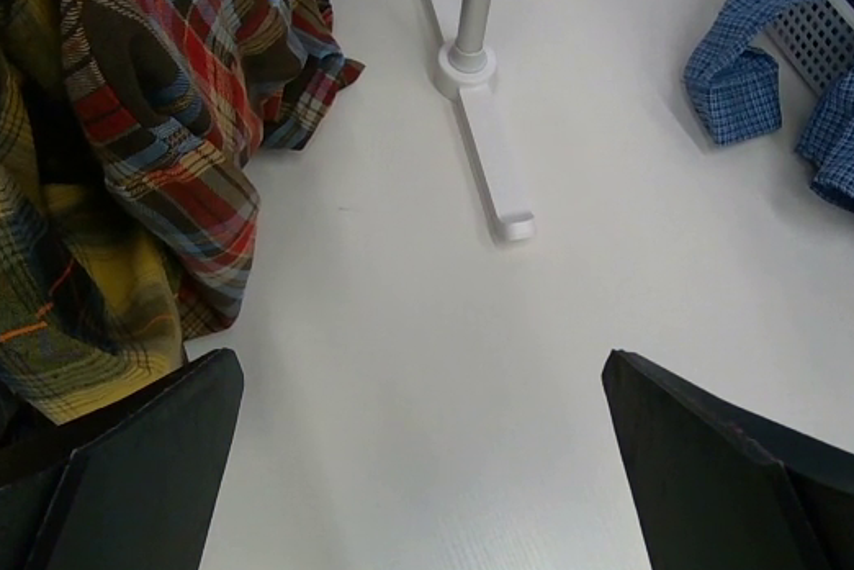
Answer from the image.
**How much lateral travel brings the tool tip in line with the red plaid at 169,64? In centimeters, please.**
left: 8.8 cm

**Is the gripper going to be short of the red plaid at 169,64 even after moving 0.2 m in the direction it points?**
no

